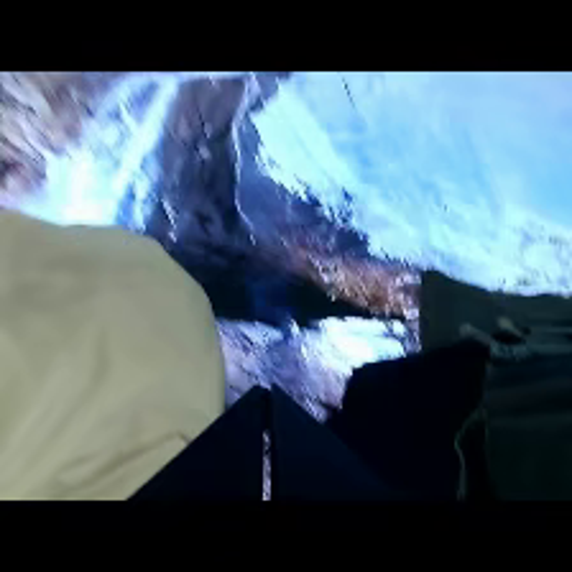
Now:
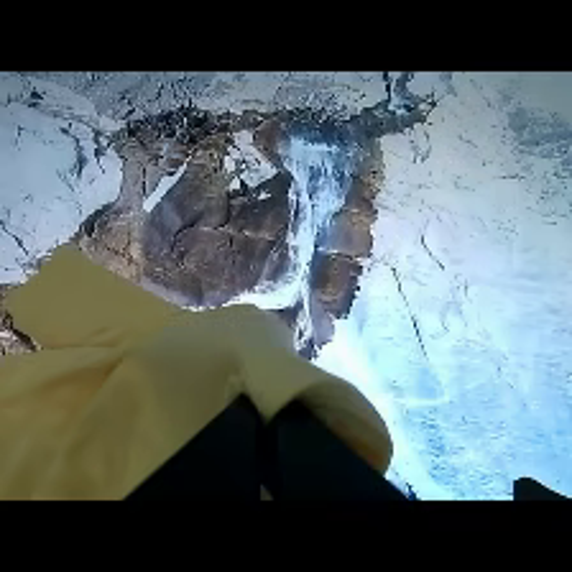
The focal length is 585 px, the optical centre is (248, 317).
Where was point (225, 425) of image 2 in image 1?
on the gripper
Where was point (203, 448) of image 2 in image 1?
on the gripper
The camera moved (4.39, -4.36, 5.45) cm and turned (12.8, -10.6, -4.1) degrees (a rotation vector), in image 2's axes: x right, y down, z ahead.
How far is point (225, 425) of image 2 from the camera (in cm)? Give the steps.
In image 1: it moves with the camera, so can't triangulate
Estimated depth ≈ 16.0 cm
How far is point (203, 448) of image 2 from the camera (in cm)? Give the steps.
In image 1: it moves with the camera, so can't triangulate
Estimated depth ≈ 14.7 cm
